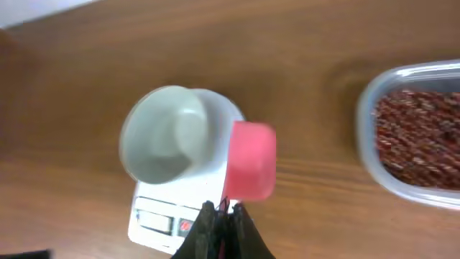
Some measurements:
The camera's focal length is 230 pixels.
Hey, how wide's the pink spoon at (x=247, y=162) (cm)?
2
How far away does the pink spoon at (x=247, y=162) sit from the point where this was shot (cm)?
11
